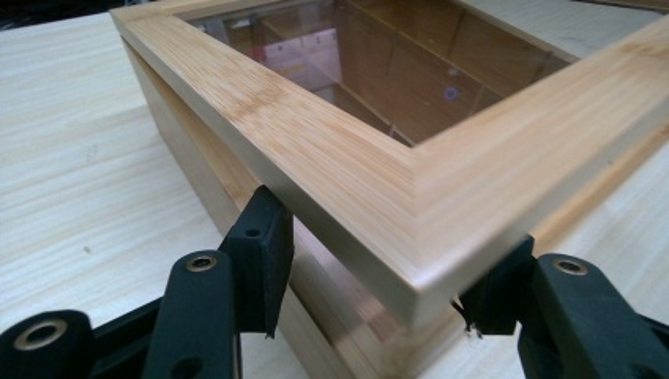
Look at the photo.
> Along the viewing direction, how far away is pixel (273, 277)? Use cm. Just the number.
7.7
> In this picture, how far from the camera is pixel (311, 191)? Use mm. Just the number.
71
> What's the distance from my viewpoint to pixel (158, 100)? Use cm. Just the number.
19.2
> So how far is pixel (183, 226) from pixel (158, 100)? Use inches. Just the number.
2.9
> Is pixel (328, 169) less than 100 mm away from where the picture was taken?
yes
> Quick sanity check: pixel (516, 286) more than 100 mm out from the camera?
no
